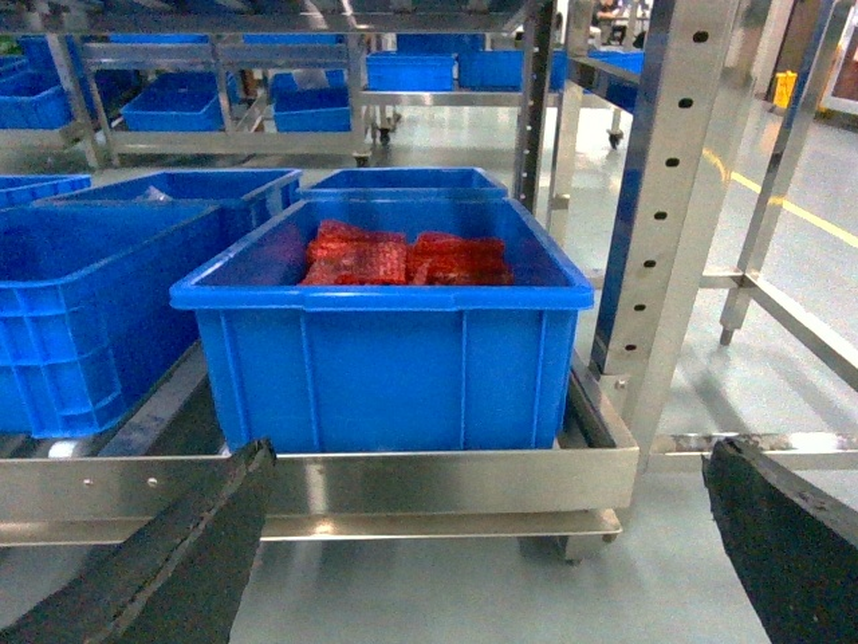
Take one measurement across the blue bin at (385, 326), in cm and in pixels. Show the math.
Physical size ≈ 31.7 cm
Opposite edges: (200, 328), (576, 324)
Apparent size = √((576 - 200)² + (328 - 324)²) = 376 px
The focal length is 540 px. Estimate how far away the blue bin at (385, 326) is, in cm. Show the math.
Distance = focal length · physical size / apparent size = 540 · 31.7 / 376 = 45.5 cm
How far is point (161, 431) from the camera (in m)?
0.51
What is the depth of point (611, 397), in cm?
61.5
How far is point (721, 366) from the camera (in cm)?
126.5
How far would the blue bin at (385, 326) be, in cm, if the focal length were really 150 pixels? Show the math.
Distance = focal length · physical size / apparent size = 150 · 31.7 / 376 = 12.6 cm
